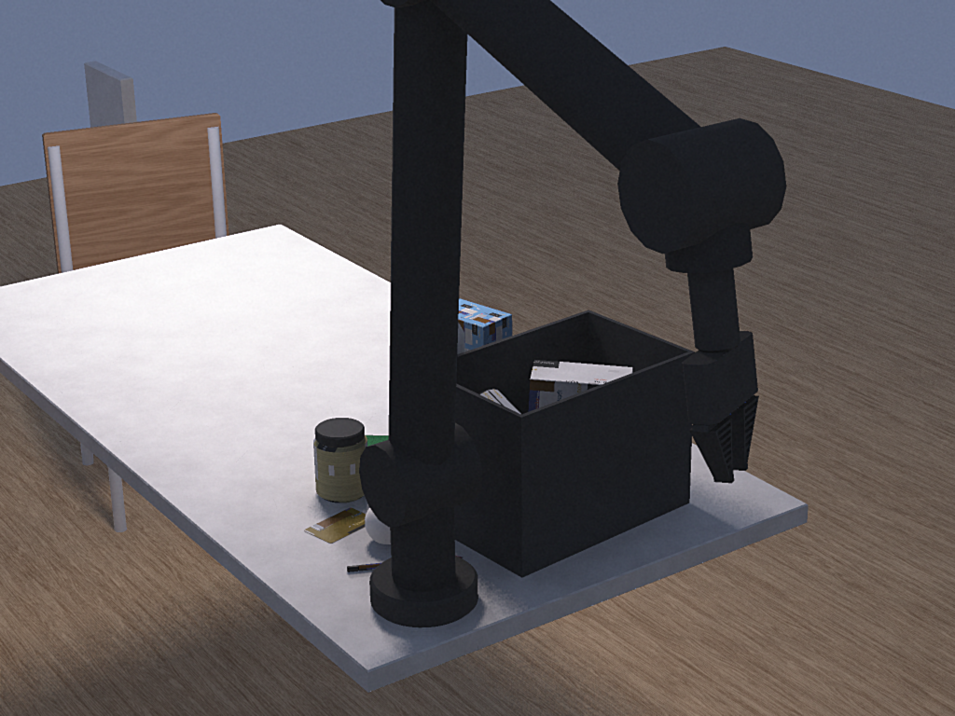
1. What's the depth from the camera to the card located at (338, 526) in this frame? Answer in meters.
2.37 m
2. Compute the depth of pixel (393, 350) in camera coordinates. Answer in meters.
2.04 m
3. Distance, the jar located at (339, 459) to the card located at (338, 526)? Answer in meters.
0.09 m
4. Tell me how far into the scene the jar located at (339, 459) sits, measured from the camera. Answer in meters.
2.40 m
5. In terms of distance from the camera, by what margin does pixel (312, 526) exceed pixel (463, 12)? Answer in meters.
0.61 m
